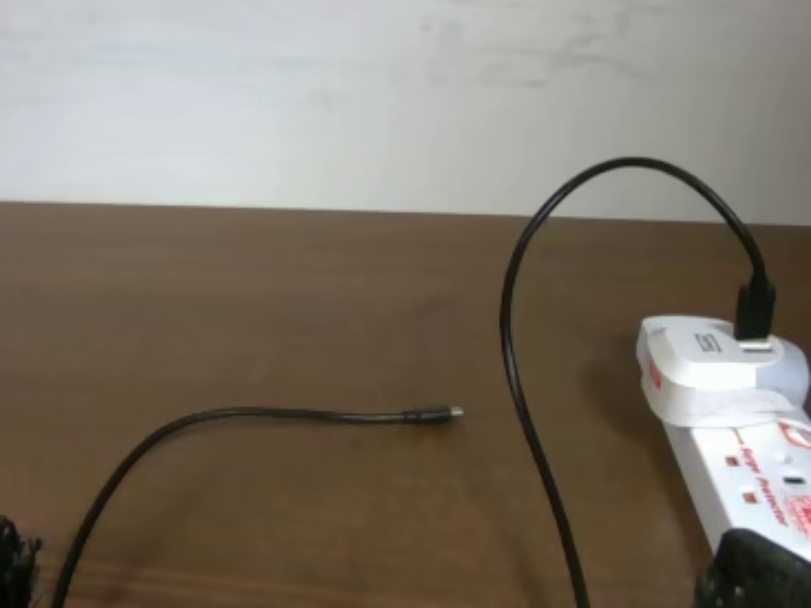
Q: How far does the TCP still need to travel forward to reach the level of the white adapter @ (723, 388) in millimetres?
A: Roughly 211 mm.
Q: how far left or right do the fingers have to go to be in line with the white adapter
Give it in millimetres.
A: Around 161 mm to the right.
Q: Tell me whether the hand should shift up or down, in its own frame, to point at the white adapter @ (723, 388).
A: It's down in the gripper's frame.
